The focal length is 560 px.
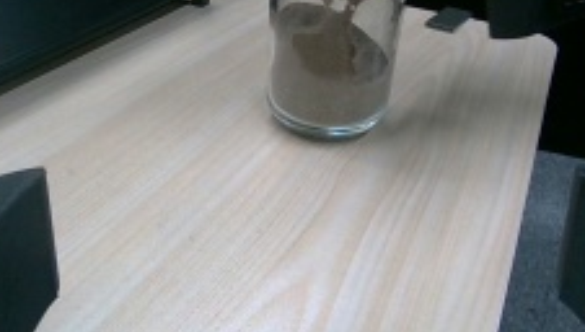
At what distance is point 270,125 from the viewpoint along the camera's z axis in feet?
0.82

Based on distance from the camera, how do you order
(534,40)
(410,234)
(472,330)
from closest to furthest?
(472,330), (410,234), (534,40)

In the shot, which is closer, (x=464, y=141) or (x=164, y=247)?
(x=164, y=247)

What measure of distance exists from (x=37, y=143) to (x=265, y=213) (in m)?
0.10

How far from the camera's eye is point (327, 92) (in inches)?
8.99

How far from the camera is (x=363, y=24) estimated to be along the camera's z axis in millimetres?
213

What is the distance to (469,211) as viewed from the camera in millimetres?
209

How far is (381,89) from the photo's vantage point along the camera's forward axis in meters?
0.24

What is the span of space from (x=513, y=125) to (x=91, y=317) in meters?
0.20

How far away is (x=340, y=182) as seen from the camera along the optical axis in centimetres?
21.7

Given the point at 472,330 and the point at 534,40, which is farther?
the point at 534,40

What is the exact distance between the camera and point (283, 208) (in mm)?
201

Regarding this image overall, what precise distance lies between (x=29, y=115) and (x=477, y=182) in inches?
7.52

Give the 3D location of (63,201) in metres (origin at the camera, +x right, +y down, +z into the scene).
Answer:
(-0.081, 0.012, 0.194)

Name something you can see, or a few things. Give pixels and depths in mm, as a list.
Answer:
- jar (335, 32): 213 mm

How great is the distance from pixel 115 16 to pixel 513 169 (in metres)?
0.23

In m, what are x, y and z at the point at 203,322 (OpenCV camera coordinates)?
(-0.025, 0.043, 0.155)

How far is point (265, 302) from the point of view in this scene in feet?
0.54
